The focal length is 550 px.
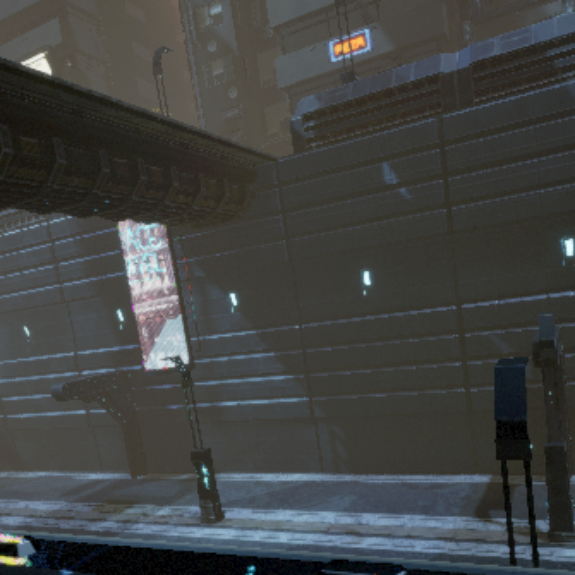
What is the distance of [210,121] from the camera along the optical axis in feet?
118

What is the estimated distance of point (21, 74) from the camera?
12.7m

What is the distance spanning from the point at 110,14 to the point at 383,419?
39977 mm

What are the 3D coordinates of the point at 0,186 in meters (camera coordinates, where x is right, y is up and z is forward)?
(-6.26, 2.07, 13.33)

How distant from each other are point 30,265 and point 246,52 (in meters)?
17.9

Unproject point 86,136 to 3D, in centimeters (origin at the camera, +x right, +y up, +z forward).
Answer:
(-478, 348, 1466)

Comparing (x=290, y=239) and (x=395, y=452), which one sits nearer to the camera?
(x=395, y=452)

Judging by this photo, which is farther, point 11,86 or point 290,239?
point 290,239

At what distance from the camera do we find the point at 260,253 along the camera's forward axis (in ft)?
70.7

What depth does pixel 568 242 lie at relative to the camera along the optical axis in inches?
647

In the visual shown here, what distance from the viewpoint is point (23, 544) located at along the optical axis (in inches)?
148

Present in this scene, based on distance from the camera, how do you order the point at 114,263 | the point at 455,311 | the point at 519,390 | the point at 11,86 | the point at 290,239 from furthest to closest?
the point at 114,263 > the point at 290,239 > the point at 455,311 > the point at 11,86 > the point at 519,390

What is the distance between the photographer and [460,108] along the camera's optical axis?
18306mm

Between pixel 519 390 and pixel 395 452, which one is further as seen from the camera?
pixel 395 452

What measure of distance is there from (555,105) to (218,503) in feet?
52.6

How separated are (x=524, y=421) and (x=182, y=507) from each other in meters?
16.4

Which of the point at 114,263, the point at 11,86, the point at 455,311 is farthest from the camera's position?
the point at 114,263

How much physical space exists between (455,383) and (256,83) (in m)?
24.6

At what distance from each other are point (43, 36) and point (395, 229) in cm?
3422

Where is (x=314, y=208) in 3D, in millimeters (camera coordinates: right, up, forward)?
(1074, 2642, 20433)

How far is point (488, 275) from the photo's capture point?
17.7m

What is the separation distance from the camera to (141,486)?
22969 mm

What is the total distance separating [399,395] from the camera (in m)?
19.0
